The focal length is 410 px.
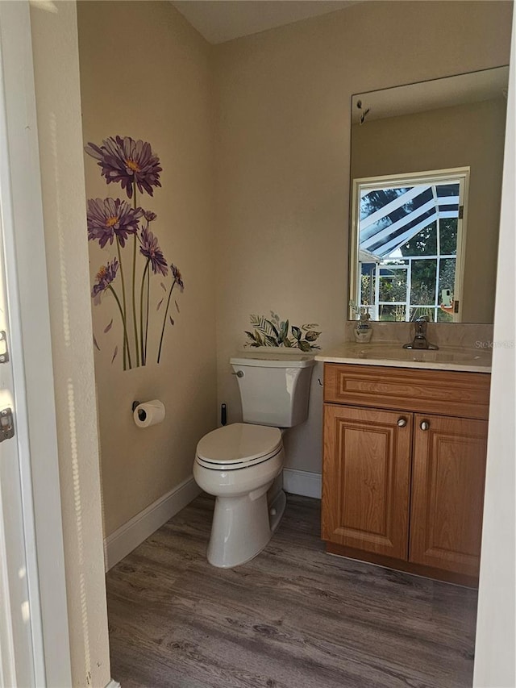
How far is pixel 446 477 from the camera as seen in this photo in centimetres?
157

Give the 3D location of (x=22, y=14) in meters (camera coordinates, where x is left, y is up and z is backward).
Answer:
(0.46, 0.64, -0.81)

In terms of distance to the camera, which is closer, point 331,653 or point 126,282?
point 331,653

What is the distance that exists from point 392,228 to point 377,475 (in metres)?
1.19

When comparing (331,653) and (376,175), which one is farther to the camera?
(376,175)

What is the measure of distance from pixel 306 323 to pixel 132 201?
3.55 ft

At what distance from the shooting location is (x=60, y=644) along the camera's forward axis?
98cm

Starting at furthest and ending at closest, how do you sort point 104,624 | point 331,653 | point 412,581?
point 412,581 > point 331,653 > point 104,624

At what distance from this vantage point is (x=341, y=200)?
2145 millimetres

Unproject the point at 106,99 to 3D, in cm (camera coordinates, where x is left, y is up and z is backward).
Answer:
(61, 98, -166)

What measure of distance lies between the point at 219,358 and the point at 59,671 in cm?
173

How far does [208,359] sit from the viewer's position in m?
2.47

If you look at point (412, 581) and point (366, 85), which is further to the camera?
point (366, 85)

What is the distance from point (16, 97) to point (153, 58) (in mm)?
1371

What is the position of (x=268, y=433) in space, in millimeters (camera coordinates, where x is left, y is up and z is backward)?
(-53, -434, -2006)

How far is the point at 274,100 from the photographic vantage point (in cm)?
224

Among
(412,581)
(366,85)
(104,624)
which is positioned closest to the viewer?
(104,624)

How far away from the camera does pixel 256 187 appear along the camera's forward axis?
2.33m

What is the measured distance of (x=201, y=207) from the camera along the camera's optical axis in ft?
7.63

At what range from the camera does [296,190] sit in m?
2.24

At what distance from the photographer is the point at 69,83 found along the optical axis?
0.94 m

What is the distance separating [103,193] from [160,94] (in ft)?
2.20

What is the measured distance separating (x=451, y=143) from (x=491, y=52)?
1.25ft
